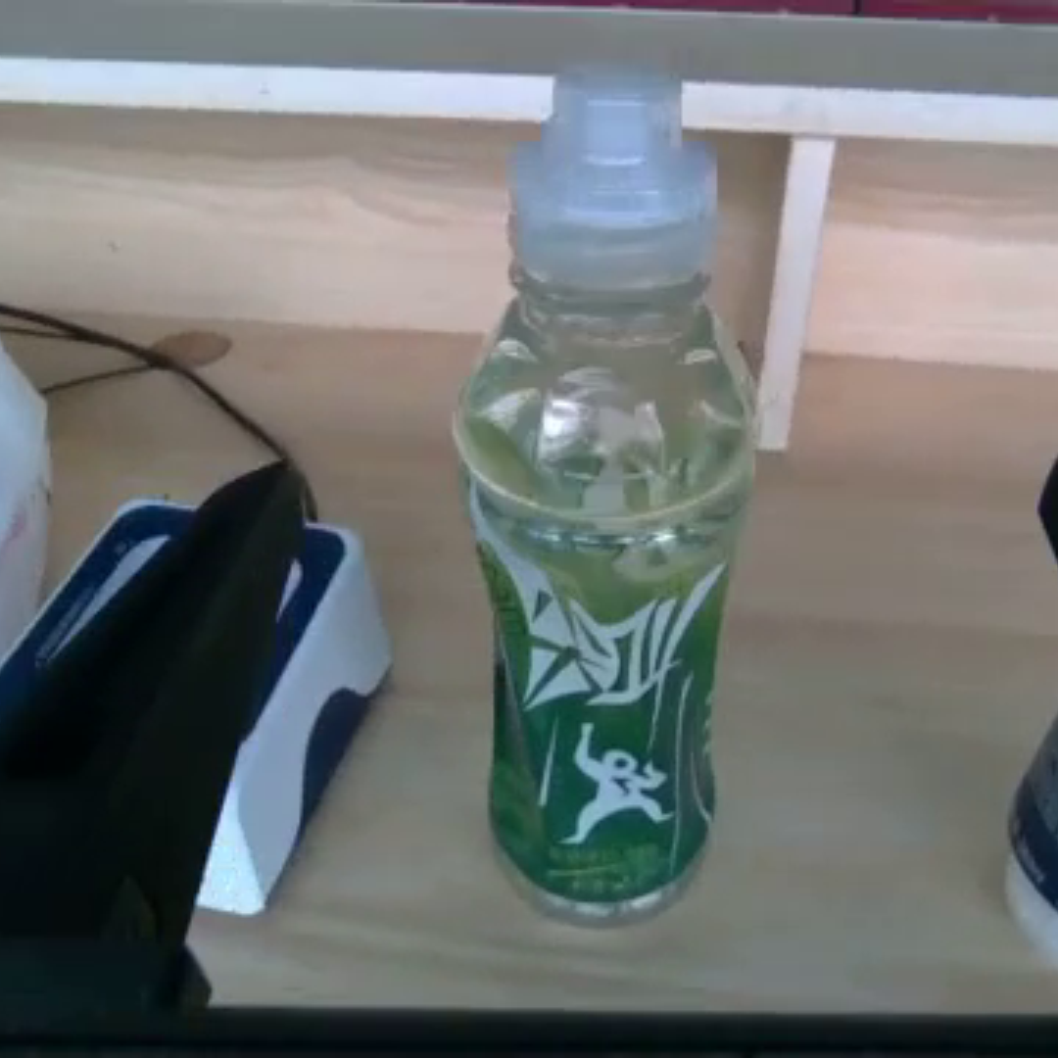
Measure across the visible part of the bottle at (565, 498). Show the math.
Actual span: about 6.0 cm
Opposite edges: (465, 498), (747, 498)
Span in pixels = 747 - 465 = 282 px
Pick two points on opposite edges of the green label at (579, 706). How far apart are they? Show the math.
Actual span: about 5.8 cm
Opposite edges: (496, 702), (710, 714)
Span in pixels = sqrt((710 - 496)^2 + (714 - 702)^2) = 214 px
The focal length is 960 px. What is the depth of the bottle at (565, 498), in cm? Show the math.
Depth = focal length * actual span / span in pixels = 960 * 6.0 / 282 = 20.4 cm
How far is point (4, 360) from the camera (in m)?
0.447
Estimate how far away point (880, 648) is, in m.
0.394
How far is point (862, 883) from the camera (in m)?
0.314
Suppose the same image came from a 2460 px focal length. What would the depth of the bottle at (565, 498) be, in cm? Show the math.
Depth = focal length * actual span / span in pixels = 2460 * 6.0 / 282 = 52.3 cm
